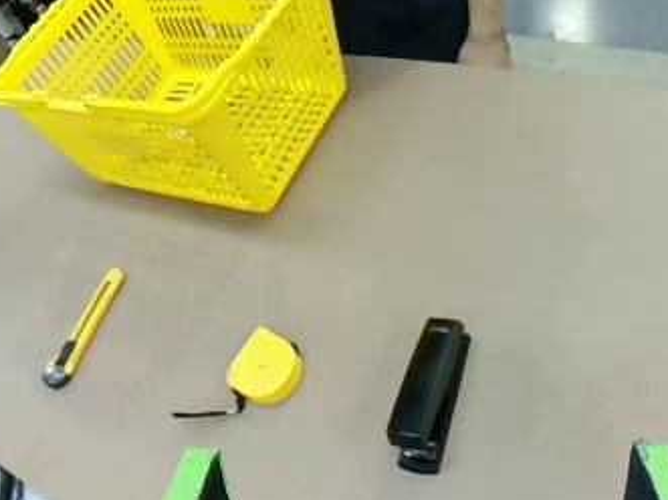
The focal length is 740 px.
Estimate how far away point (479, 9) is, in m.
0.961
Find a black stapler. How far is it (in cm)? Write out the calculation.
Pixel: (430, 386)
Opposite edges: (408, 471), (444, 320)
Size in the image = √((444 − 408)² + (471 − 320)²) = 155 px
Physical size ≈ 11.9 cm
Distance = focal length × physical size / size in the image = 740 × 11.9 / 155 = 56.8 cm
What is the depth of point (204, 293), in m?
0.697
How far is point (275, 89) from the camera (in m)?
0.675
